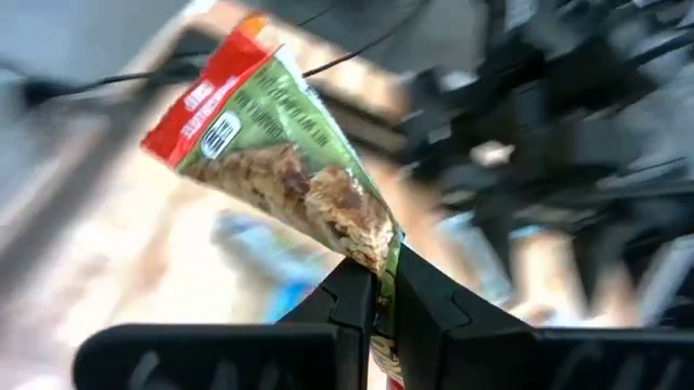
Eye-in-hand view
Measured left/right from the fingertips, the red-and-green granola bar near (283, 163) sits 2.7 cm left.
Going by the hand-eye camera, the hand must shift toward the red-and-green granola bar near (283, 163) up.
